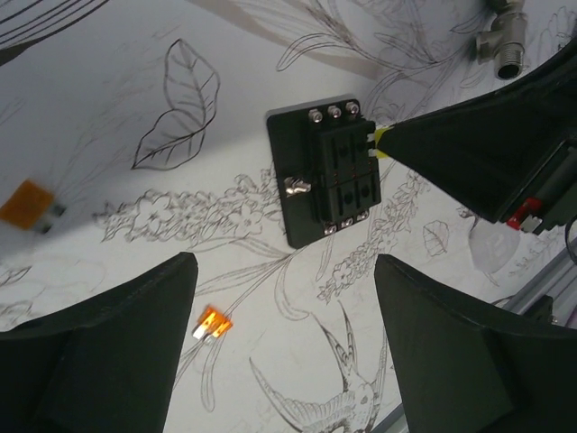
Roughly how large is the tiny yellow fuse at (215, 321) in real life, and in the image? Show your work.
Actual size ≈ 1.7 cm
Endpoints: (205, 337), (221, 313)
Size in the image = √((221 - 205)² + (337 - 313)²) = 29 px
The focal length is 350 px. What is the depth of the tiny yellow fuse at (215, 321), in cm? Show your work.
Depth = focal length × actual size / size in the image = 350 × 1.7 / 29 = 20.5 cm
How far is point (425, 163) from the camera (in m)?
0.208
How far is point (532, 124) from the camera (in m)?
0.173
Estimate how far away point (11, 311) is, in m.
0.155
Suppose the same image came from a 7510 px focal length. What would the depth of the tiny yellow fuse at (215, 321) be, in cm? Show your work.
Depth = focal length × actual size / size in the image = 7510 × 1.7 / 29 = 440.2 cm
